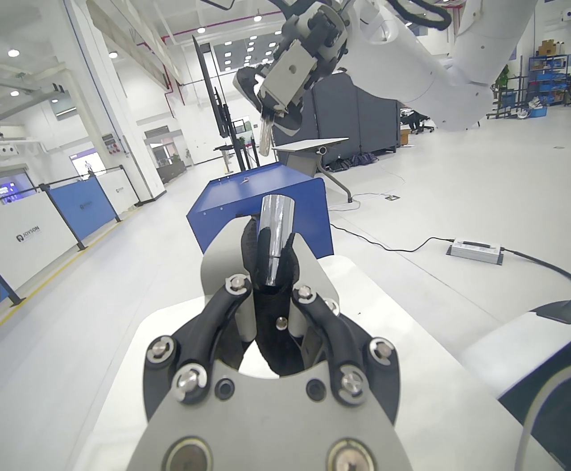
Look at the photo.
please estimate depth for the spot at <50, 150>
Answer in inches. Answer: 185.3 inches
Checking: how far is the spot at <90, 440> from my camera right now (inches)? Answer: 11.3 inches
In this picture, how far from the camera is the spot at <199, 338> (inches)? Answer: 2.8 inches
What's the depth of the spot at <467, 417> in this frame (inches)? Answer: 9.2 inches
